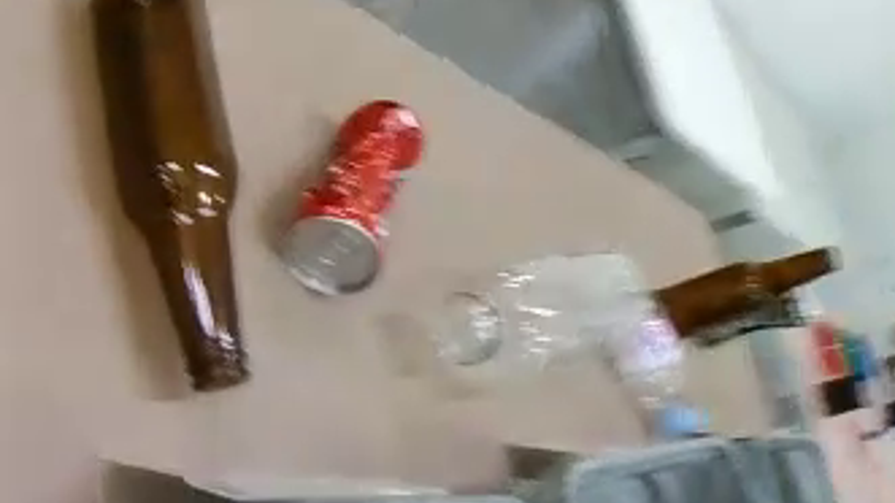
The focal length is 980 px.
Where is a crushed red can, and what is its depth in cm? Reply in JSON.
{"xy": [355, 196], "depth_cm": 49.4}
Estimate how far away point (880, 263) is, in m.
3.551
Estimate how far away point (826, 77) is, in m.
3.197
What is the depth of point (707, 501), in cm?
75.1
